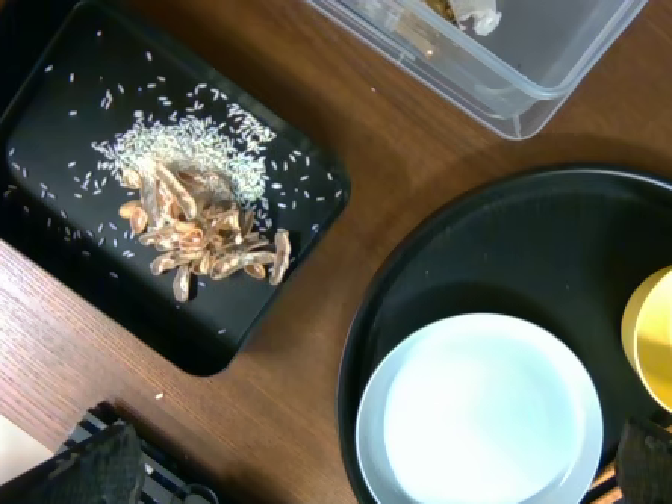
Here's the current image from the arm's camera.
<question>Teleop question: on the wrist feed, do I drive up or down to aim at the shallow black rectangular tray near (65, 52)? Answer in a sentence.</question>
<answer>Move up in the image.</answer>
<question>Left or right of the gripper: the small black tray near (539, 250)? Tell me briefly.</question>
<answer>Confirmed: right.</answer>
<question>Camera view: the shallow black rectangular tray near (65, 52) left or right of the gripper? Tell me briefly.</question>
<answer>From what I can see, left.</answer>
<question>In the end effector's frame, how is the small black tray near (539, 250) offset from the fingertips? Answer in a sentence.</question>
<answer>Shift 4.7 inches to the right, 3.1 inches down and 11.0 inches forward.</answer>
